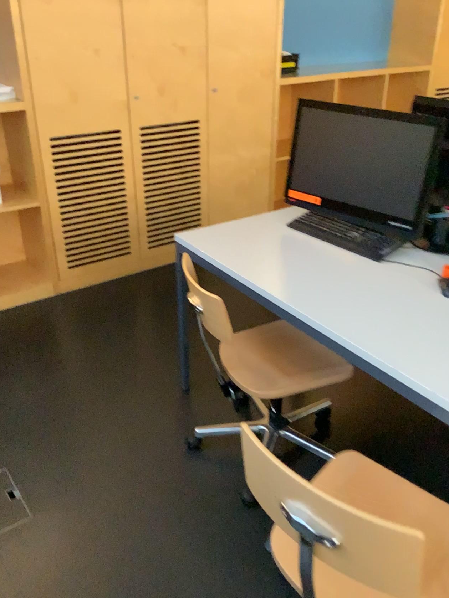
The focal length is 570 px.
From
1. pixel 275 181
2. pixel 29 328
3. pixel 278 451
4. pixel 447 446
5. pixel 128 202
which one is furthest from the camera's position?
pixel 275 181

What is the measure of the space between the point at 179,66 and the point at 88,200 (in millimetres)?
934

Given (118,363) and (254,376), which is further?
(118,363)

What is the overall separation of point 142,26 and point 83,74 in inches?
16.8

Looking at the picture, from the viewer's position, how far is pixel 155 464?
209cm

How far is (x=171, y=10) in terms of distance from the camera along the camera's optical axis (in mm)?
3132

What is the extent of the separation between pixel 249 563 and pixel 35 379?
1.33m

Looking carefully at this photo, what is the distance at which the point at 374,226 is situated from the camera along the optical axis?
6.92 ft

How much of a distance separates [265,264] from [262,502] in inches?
39.6

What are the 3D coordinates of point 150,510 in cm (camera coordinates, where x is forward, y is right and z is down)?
(190, -25, 71)

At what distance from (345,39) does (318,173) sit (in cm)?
282

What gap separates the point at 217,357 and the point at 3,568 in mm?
924

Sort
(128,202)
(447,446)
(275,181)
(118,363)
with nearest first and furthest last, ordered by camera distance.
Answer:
(447,446) < (118,363) < (128,202) < (275,181)

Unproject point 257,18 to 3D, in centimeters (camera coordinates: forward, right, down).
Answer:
(346, 20, -171)

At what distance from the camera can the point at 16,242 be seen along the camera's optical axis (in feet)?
11.4

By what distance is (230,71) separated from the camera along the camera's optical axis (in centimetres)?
349

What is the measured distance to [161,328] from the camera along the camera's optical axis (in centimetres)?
297

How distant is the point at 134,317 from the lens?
3066 mm

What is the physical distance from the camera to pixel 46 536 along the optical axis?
1.80 meters

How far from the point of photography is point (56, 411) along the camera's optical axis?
2.36 metres

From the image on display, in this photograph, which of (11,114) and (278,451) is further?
(11,114)

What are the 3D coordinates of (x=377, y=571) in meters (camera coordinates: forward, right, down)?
(0.91, 0.25, 0.44)

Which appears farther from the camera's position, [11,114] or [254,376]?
[11,114]
